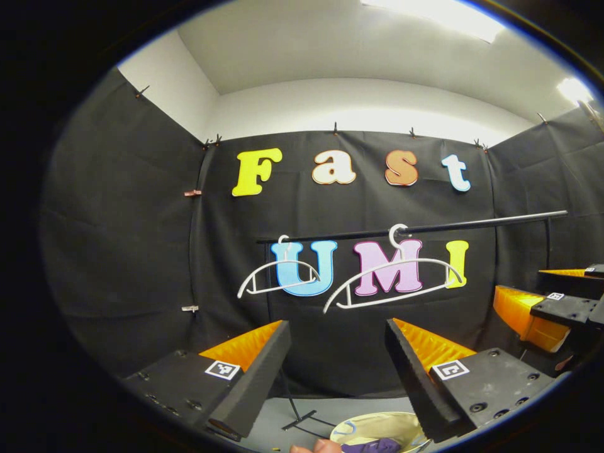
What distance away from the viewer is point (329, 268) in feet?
3.05

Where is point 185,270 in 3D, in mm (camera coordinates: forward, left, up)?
(950, 649, -259)

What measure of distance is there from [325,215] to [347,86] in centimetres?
162.9

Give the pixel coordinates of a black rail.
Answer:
(439, 228)

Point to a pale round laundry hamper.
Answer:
(370,429)

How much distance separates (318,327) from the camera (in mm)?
869

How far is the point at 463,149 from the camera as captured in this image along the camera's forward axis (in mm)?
881

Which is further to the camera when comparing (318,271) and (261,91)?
(261,91)

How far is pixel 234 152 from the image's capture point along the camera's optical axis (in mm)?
1133

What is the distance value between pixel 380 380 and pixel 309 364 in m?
0.44

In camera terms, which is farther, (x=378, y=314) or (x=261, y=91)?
(x=261, y=91)

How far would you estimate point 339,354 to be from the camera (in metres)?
0.83

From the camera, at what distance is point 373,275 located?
2.807ft

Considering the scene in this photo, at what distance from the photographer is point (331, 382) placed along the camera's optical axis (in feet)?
2.69

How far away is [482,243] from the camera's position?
776 mm

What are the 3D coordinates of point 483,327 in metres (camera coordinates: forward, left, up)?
(0.659, -1.024, -0.689)

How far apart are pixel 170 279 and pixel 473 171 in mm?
1826

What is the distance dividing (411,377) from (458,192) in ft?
3.86
